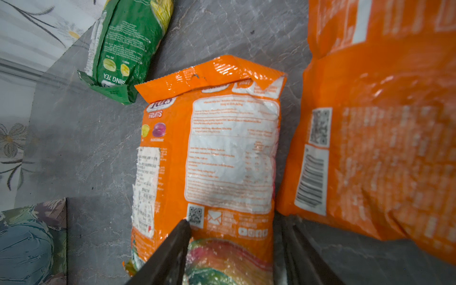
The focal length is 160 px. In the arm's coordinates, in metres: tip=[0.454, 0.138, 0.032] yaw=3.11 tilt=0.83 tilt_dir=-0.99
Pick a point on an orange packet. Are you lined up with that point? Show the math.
Orange packet: pixel (222, 148)
Going straight down, the gripper lands at: (232, 228)
Error right in the image ~ -0.001 m
Error up in the image ~ 0.043 m
Image right, in the arm's axes = (cos(yaw), sin(yaw)) = (cos(3.11), sin(3.11)) = (-1.000, 0.032)
Image up, in the arm's axes = (-sin(yaw), cos(yaw)) = (-0.032, -1.000)
Move = error right * image right + error up * image up = -0.001 * (-1.000, 0.032) + 0.043 * (-0.032, -1.000) = (0.000, -0.043) m
Goal = tip + move = (0.454, 0.138) + (0.000, -0.043) = (0.454, 0.095) m
Distance to move = sqrt(0.000**2 + (-0.043)**2) = 0.043 m
Lined up (within 0.02 m)? 0.043 >= 0.02, so no
